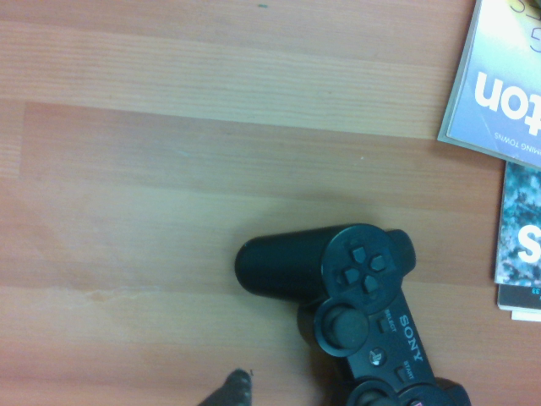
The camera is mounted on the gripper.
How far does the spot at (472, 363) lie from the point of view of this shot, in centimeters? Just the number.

29.4

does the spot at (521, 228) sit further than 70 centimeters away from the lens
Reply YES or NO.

NO

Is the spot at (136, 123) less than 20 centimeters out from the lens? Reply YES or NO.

NO

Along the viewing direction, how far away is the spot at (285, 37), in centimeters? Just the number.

29.2

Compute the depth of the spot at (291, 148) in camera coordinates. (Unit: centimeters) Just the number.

28.9

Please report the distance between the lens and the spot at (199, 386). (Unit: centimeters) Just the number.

27.6

